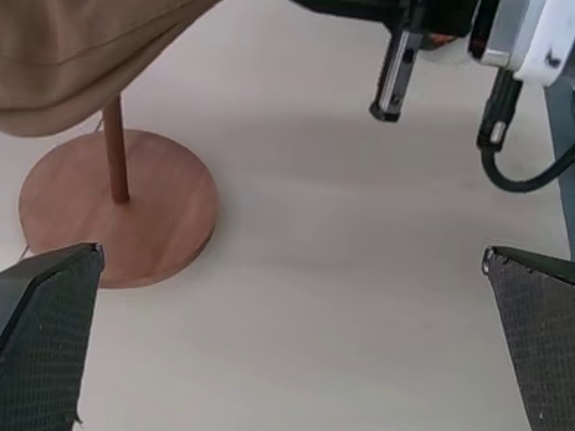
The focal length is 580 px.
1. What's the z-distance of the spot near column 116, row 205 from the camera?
~402 mm
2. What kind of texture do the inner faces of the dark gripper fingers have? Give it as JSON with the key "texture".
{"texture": "fine bumpy grid"}
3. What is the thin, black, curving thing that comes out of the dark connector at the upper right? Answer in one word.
Cable
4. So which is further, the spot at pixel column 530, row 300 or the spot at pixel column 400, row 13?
the spot at pixel column 400, row 13
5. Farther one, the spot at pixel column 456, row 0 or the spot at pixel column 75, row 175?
the spot at pixel column 75, row 175
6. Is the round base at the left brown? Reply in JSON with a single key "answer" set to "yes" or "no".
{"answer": "yes"}
